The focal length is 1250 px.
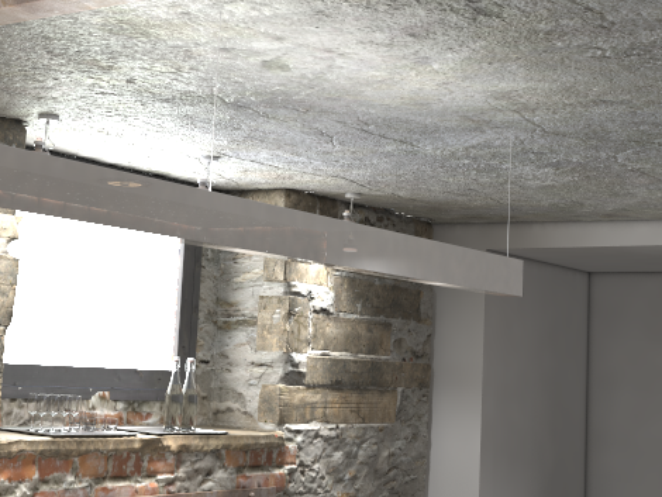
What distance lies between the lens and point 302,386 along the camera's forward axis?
564 cm

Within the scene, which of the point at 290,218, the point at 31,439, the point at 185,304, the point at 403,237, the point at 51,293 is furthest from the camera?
the point at 185,304

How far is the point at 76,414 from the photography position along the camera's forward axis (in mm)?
4564

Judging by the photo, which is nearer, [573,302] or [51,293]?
[51,293]

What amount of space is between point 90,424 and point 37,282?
61 cm

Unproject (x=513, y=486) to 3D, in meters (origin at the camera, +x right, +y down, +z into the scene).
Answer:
(0.94, 1.24, 6.78)

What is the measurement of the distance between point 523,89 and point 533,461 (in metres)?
3.94

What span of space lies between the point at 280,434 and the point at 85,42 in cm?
278

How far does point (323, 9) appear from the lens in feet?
8.85

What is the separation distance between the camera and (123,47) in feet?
10.2

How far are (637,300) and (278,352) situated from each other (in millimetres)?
2807

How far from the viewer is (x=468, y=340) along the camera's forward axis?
21.5 ft

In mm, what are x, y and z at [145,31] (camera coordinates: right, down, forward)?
(-443, -520, 2949)

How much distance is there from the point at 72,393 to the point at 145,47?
220 cm

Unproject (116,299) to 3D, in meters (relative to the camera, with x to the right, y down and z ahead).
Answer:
(-0.90, 0.21, 5.19)

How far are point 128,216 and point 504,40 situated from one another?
1.02 meters

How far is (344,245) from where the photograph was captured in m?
3.10

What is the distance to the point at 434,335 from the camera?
6670 mm

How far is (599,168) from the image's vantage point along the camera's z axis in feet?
15.4

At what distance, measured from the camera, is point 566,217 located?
20.3 feet

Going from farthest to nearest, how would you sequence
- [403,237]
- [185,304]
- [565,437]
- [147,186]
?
[565,437] → [185,304] → [403,237] → [147,186]

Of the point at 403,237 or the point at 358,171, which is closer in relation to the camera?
the point at 403,237

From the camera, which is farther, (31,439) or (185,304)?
(185,304)
